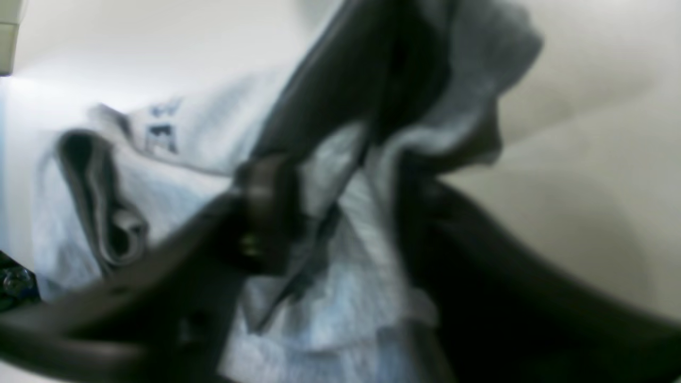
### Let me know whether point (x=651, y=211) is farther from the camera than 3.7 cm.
Yes

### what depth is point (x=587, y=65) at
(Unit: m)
Around 0.084 m.

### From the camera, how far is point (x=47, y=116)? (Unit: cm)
Somewhere near 30.8 cm.

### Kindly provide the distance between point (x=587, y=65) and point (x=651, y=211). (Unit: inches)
Roughly 1.8 in.

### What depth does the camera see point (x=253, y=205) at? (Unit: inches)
That's 3.2 in.

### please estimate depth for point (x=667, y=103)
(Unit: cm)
It's 7.5 cm away.

